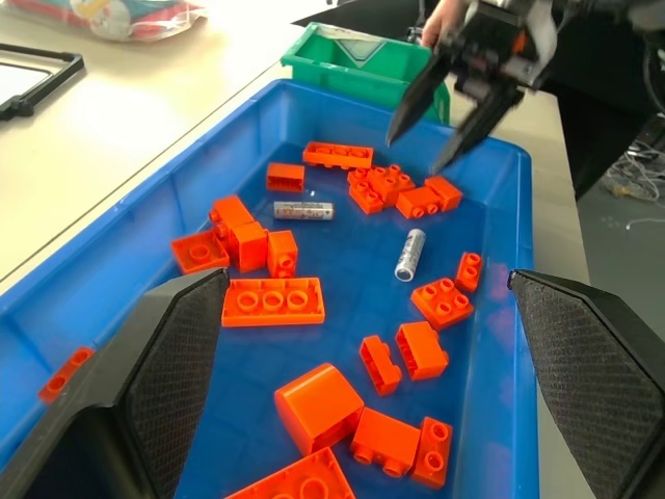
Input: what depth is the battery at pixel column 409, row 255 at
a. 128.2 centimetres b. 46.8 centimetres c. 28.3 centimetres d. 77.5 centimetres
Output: c
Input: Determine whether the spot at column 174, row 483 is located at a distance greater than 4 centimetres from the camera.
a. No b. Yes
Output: b
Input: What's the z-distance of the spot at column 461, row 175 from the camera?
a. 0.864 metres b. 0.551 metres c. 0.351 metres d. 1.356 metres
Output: c
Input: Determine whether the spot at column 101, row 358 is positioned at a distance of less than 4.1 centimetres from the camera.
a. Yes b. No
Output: b
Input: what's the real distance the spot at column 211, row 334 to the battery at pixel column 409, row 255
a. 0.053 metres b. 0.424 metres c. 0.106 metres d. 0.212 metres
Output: d
